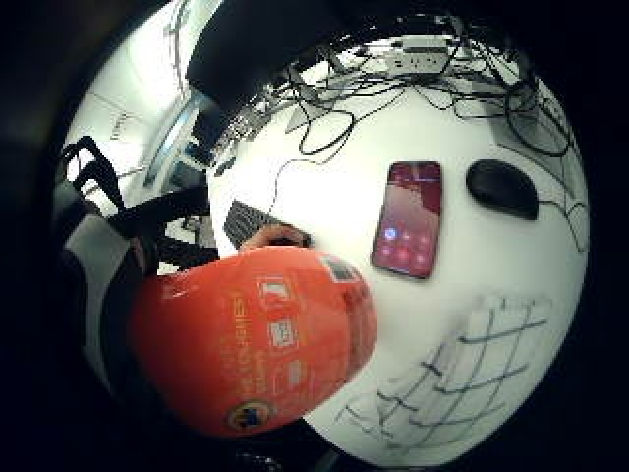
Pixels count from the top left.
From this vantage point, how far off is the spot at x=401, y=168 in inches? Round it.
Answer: 7 in
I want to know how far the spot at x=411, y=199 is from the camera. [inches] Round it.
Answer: 6 in
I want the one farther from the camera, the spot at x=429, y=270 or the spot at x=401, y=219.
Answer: the spot at x=401, y=219
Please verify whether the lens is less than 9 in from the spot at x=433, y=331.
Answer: yes
